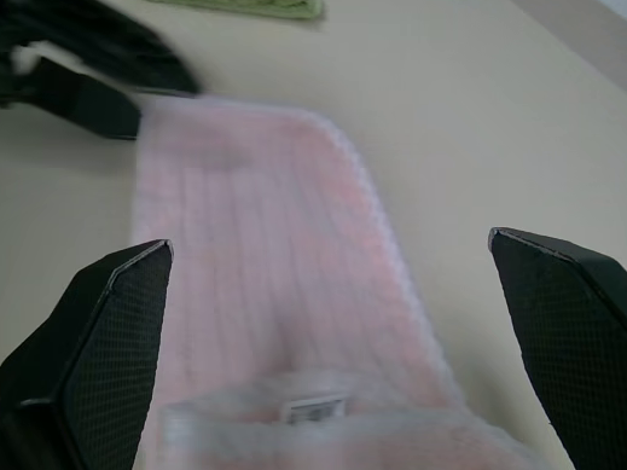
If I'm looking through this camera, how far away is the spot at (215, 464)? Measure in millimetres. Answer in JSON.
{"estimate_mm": 139}
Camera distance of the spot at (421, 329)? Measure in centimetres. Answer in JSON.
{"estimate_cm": 19.8}
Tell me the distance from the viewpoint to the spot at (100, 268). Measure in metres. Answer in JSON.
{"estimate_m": 0.075}
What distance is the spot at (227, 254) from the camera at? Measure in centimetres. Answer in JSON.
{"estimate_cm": 20.6}
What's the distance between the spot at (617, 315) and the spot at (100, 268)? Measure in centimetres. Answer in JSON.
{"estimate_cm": 7.6}
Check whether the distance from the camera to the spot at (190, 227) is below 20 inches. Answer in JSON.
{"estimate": true}
